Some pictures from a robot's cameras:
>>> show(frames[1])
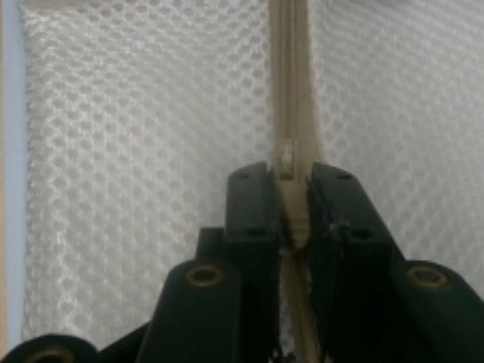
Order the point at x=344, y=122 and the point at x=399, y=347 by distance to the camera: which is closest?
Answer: point at x=399, y=347
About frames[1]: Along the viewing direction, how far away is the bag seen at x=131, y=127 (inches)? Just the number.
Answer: 5.0
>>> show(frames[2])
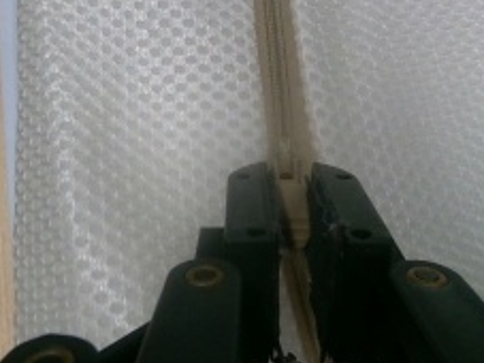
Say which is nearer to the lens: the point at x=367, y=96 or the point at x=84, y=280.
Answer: point at x=84, y=280
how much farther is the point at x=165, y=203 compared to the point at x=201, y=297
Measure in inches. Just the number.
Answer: 2.1
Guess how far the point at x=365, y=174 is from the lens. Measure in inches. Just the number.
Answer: 5.0
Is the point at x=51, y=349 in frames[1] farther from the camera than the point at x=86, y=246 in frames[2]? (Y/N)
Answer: N
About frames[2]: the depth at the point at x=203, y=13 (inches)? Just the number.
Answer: 5.4
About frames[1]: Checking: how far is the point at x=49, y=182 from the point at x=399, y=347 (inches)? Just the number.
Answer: 3.7
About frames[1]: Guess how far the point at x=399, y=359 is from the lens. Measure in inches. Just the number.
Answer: 2.7
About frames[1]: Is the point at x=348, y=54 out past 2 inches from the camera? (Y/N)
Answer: Y
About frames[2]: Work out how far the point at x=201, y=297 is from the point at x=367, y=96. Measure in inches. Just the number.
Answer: 3.6
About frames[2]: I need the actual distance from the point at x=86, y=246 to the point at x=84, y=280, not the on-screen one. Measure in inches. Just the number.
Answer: 0.4
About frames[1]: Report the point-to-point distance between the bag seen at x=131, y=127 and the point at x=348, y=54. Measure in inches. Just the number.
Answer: 2.6
